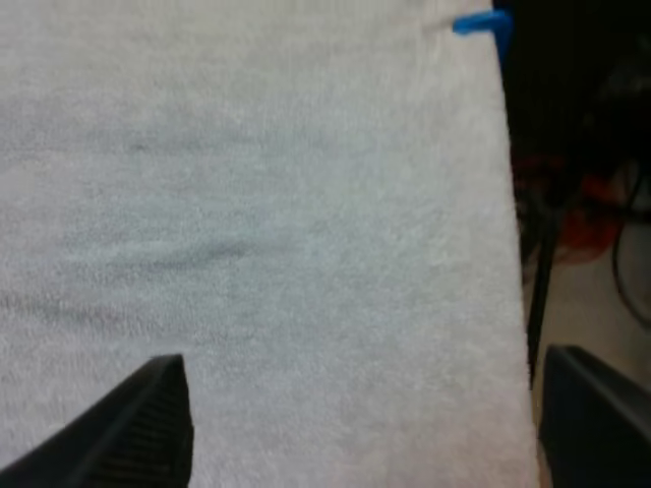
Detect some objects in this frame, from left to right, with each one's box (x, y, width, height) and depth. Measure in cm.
- grey cloth: [0, 0, 537, 488]; 47.7 cm
- blue clip: [453, 10, 61, 55]; 56.5 cm
- red object: [557, 176, 63, 87]; 119.4 cm

